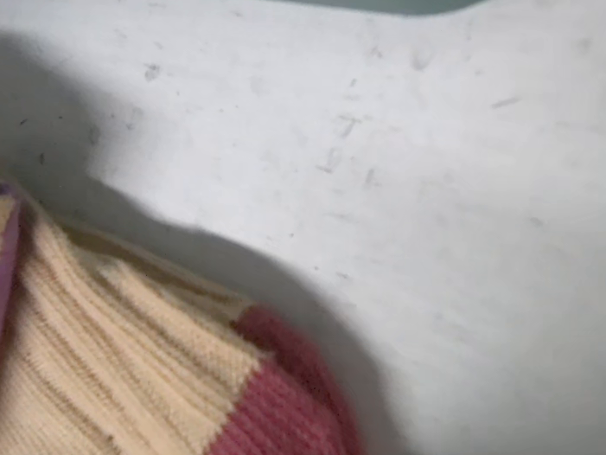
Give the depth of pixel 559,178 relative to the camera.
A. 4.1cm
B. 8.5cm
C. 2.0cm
B
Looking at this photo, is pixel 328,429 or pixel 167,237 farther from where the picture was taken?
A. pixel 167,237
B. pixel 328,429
A
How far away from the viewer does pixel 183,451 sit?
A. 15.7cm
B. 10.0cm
B
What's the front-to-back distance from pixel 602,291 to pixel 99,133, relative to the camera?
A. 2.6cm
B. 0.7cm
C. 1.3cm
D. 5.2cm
D
